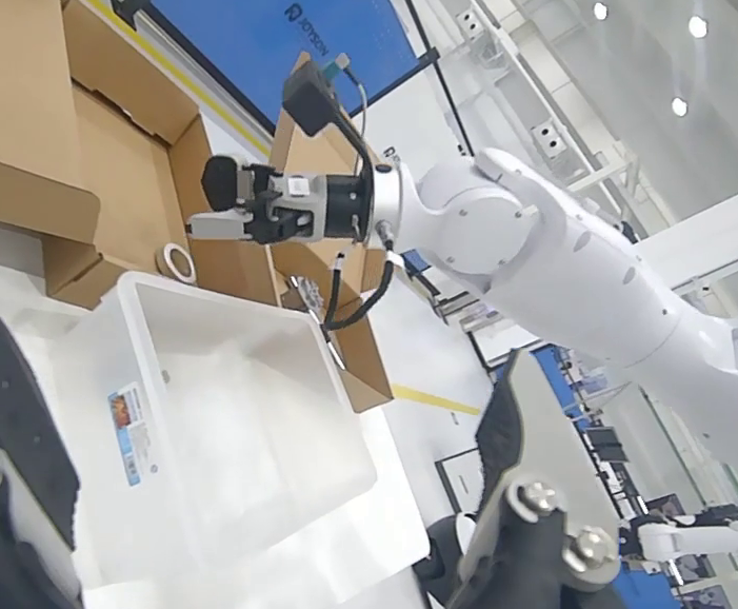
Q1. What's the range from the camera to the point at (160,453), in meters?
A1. Maybe 0.297 m.

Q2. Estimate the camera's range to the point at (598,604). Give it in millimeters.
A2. I'd say 85 mm.

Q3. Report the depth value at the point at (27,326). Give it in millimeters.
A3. Close to 327 mm.

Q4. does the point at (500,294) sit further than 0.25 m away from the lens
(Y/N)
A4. Y

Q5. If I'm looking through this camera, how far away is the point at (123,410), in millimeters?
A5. I'd estimate 321 mm.

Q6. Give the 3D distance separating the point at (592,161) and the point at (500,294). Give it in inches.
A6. The distance is about 242.4 in.

